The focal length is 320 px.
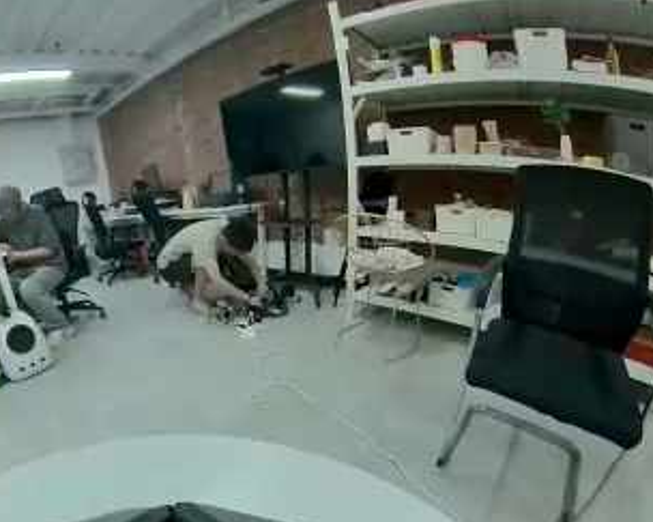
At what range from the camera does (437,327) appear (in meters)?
2.468

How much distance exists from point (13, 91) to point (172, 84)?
2102 mm

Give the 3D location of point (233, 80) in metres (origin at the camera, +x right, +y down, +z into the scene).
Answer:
(-0.843, -1.984, 3.433)

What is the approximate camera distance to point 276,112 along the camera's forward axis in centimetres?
278.1

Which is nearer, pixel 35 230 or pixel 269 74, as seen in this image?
pixel 35 230

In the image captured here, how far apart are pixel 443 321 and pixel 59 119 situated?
5.821m

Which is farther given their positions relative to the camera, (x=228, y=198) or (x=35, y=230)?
(x=228, y=198)

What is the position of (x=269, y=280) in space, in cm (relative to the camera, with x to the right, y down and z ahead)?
(-54.8, 18.0, 328.1)

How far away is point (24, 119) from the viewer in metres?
3.613

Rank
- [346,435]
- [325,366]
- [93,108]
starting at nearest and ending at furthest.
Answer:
1. [346,435]
2. [325,366]
3. [93,108]

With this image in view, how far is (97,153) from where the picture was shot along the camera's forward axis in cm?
464.0

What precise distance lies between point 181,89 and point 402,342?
3777 millimetres

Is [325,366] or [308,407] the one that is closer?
[308,407]

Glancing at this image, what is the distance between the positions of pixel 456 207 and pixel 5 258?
309.2 centimetres

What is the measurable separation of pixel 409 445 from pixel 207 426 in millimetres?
889

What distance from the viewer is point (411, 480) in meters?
1.111

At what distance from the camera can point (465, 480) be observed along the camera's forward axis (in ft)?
3.699

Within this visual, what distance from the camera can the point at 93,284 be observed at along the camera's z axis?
342.8 cm

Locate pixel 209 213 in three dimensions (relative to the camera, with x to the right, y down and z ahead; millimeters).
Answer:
(-1084, -495, 3098)

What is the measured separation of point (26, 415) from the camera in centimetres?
106.2

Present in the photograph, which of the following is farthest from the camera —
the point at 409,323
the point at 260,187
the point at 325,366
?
the point at 260,187

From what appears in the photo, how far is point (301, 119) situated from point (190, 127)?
187.9 cm

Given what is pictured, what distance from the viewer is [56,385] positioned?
1355 millimetres
